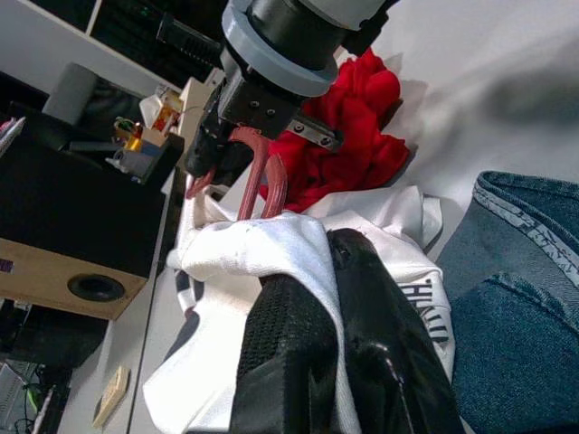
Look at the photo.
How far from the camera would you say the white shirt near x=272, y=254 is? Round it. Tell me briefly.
The distance between the lens and the white shirt near x=272, y=254 is 7 cm.
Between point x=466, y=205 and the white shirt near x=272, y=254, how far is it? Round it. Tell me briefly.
The actual distance between the white shirt near x=272, y=254 and point x=466, y=205 is close to 20 cm.
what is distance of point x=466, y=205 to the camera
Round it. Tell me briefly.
The camera sees point x=466, y=205 at a depth of 23 cm.
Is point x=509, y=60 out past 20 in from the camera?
No
